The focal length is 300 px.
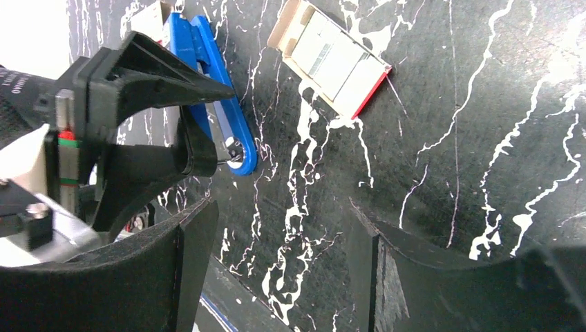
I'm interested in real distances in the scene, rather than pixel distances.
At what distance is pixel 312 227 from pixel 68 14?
589 mm

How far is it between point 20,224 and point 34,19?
63.0cm

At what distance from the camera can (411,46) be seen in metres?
0.17

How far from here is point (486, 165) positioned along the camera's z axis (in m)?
0.15

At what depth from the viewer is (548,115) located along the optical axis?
132 mm

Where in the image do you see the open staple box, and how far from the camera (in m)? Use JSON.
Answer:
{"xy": [330, 61], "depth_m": 0.185}

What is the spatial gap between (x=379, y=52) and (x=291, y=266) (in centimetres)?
17.7

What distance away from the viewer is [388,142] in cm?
18.2

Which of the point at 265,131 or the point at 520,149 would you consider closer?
the point at 520,149

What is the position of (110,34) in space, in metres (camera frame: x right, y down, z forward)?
(-0.258, -0.189, 0.419)

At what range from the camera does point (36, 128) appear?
0.507 ft

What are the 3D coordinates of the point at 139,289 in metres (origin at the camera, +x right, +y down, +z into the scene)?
(-0.038, 0.030, 0.073)

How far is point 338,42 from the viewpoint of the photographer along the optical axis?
184 millimetres

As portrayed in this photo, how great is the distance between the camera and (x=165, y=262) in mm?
89

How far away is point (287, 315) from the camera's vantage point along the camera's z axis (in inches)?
10.47

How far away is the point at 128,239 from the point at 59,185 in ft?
0.29

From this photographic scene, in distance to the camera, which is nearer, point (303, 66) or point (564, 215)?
point (564, 215)

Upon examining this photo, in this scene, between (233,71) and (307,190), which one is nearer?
(307,190)
